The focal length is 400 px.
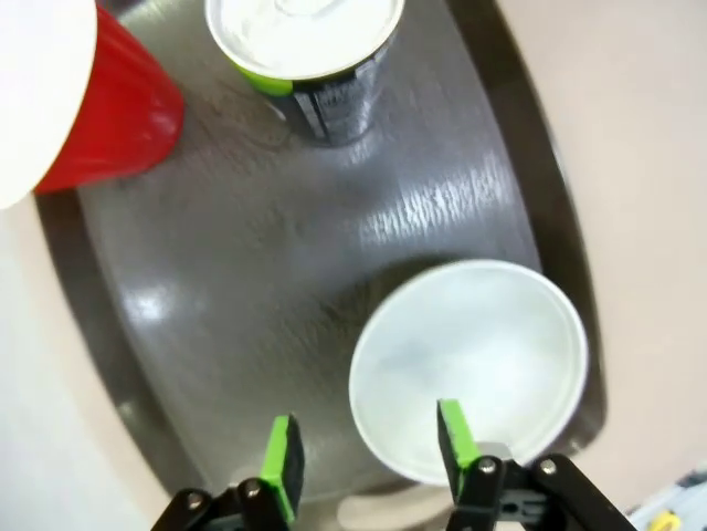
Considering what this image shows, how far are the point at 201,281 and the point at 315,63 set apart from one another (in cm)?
15.9

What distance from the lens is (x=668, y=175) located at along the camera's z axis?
20.1cm

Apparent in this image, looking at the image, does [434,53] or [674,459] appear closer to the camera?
[434,53]

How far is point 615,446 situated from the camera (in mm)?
234

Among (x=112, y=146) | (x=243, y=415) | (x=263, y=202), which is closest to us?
(x=112, y=146)

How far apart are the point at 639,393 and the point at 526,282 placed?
0.545ft

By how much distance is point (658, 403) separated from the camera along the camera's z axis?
0.748ft

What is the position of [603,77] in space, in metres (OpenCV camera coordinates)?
(0.154, -0.119, 0.192)

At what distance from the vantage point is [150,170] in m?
0.205

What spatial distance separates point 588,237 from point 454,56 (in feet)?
0.424

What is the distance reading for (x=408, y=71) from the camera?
0.194m

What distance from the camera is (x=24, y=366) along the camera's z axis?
0.766 feet

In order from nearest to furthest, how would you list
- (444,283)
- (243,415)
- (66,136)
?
(66,136) → (444,283) → (243,415)

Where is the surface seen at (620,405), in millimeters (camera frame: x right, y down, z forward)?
(189, 94, 228)

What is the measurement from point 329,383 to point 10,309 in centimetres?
25.2

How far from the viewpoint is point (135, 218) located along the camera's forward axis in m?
0.210

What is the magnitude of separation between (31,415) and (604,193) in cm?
45.3

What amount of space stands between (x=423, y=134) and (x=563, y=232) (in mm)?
90

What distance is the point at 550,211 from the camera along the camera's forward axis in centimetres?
19.2

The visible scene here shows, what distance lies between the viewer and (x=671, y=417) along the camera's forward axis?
23.0cm

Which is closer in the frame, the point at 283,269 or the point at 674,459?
the point at 283,269

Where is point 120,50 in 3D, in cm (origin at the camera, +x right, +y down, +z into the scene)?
(-8.8, -8.3, 11.7)
